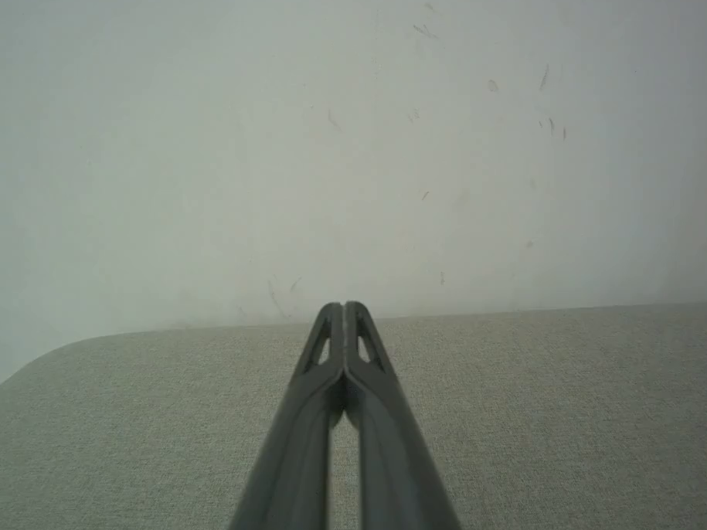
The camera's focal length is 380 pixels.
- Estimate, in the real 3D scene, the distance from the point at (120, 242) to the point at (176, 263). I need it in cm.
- About 8.2 centimeters
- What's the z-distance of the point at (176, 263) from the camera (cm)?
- About 55.7 centimeters
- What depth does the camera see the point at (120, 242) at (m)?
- About 0.544 meters
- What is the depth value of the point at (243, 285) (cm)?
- About 57.4 centimeters
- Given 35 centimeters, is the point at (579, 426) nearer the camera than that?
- Yes
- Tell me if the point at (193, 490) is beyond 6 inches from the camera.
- Yes
